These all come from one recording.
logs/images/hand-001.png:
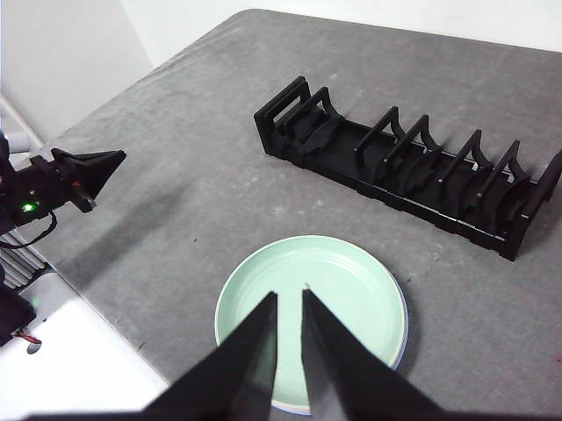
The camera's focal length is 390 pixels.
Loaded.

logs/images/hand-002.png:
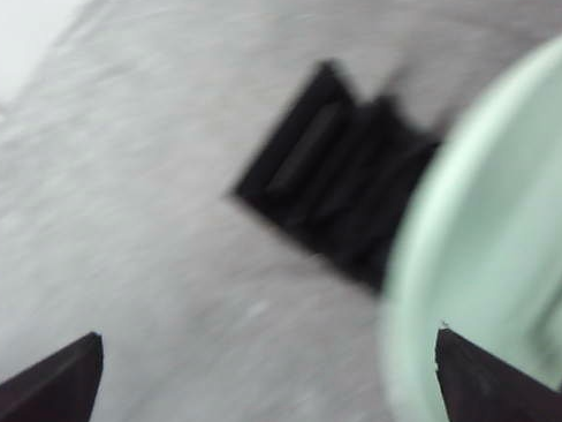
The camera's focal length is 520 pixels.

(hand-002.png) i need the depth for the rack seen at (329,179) Approximately 14.3 inches
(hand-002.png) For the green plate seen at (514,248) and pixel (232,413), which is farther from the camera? Pixel (232,413)
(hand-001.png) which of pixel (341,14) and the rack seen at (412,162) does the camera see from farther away Pixel (341,14)
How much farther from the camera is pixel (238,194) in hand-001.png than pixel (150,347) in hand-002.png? 7.2 inches
